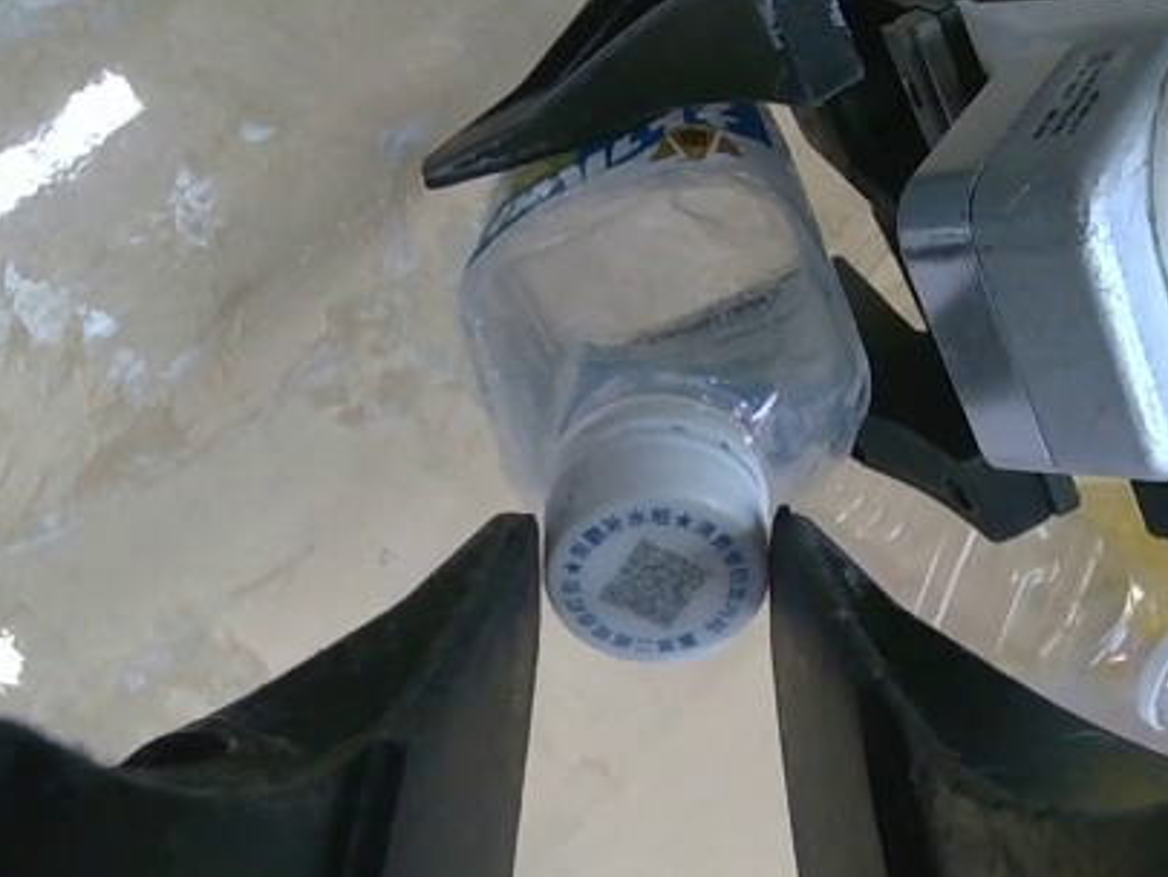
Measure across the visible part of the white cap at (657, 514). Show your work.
Real size ≈ 3.3 cm
Endpoints: (657, 413), (657, 659)
Size in pixels = 659 - 413 = 246 px
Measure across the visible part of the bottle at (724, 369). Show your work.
Real size ≈ 6.2 cm
Endpoints: (501, 443), (852, 328)
Size in pixels = √((852 - 501)² + (443 - 328)²) = 369 px
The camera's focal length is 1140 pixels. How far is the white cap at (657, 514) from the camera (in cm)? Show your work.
Depth = focal length · real size / size in pixels = 1140 · 3.3 / 246 = 15.3 cm
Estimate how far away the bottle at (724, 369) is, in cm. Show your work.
Depth = focal length · real size / size in pixels = 1140 · 6.2 / 369 = 19.2 cm
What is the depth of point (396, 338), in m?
0.404
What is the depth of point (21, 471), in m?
0.352
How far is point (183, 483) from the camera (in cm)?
38.2
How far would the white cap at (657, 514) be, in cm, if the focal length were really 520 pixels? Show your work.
Depth = focal length · real size / size in pixels = 520 · 3.3 / 246 = 7.0 cm
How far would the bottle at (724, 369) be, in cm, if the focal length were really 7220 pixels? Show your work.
Depth = focal length · real size / size in pixels = 7220 · 6.2 / 369 = 121.3 cm
